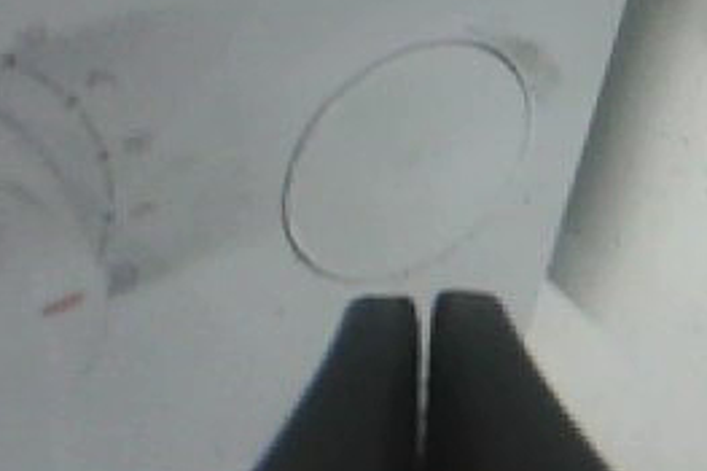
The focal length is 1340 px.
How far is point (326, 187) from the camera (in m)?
0.159
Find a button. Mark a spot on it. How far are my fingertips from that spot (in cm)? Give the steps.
Where the fingertips would meet: at (411, 396), depth ≈ 12.0 cm
Button: at (404, 157), depth ≈ 16.4 cm
Forward = object depth − fingertip depth = 16.4 − 12.0 = 4.4 cm
Right of the fingertips ≈ -0.1 cm
Down from the fingertips ≈ -1.8 cm
Straight-line distance = √(forward² + right² + down²) = √(4.4² + (-0.1)² + (-1.8)²) = 4.8 cm
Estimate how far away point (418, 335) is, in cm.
10.9
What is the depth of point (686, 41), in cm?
18.6
